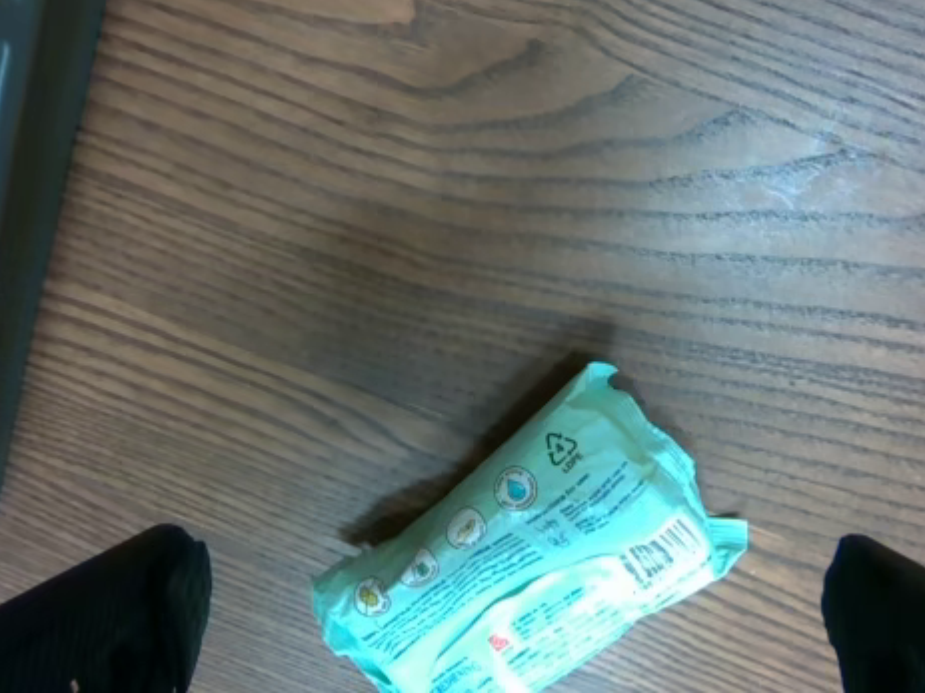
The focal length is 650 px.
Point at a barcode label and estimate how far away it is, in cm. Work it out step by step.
Location: (668, 556)
Endpoints: (633, 576), (697, 535)
Size in pixels = √((697 − 633)² + (576 − 535)²) = 76 px
True size ≈ 2.3 cm
Depth = focal length × true size ÷ size in pixels = 650 × 2.3 ÷ 76 = 19.7 cm
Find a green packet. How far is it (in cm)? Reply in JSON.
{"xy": [570, 540], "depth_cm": 19.3}
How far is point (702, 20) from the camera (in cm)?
18.4
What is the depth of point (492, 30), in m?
0.191
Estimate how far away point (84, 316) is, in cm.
22.2
